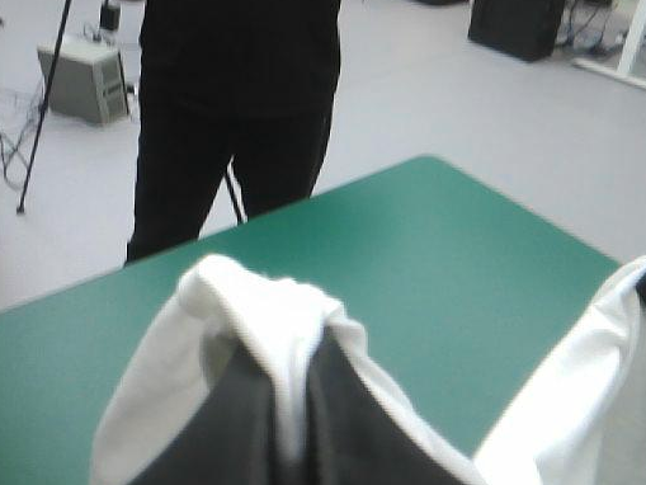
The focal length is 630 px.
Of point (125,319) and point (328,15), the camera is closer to point (125,319).
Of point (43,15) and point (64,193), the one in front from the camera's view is point (64,193).
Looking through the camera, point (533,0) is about 3.5 metres away.
